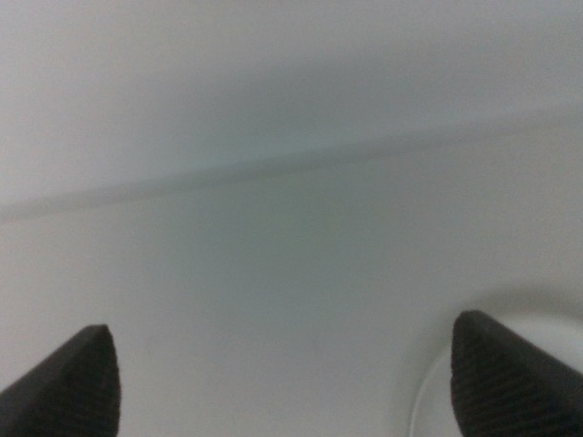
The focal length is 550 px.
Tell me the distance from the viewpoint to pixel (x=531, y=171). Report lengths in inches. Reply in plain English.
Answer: The z-distance from the camera to pixel (x=531, y=171) is 19.1 inches.
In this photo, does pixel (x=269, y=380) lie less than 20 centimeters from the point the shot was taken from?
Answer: no
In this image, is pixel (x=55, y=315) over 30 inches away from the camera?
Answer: no
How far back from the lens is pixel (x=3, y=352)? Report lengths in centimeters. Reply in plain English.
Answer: From the viewpoint of this photo, pixel (x=3, y=352) is 37.2 centimeters away.
